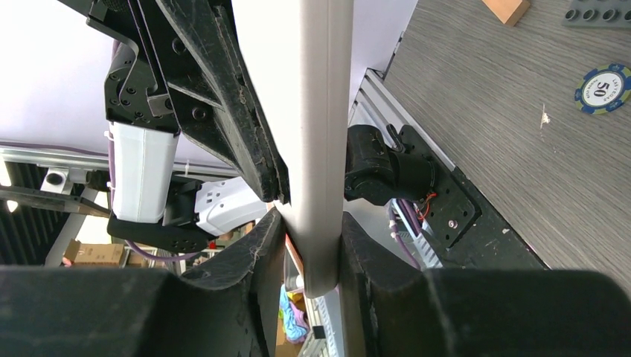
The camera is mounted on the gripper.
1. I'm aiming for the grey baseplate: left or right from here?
right
